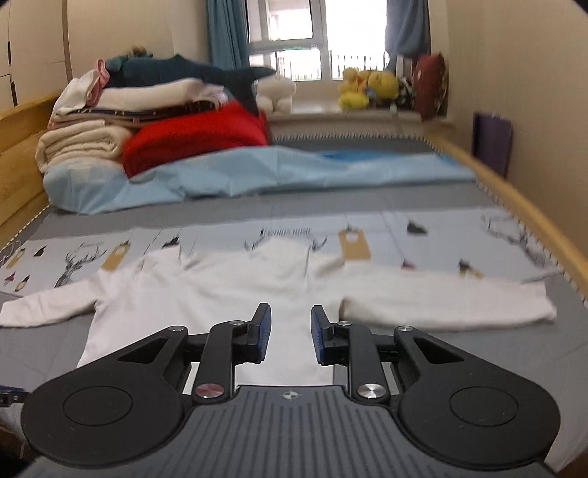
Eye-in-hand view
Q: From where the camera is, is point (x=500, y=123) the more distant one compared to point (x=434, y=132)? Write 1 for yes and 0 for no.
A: 0
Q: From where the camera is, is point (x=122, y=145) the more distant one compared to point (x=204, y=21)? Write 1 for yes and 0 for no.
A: 0
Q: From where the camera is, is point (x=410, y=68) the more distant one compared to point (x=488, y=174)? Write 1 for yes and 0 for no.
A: 1
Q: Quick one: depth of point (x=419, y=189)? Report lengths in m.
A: 0.810
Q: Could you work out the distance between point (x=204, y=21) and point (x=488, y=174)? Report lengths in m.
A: 2.015
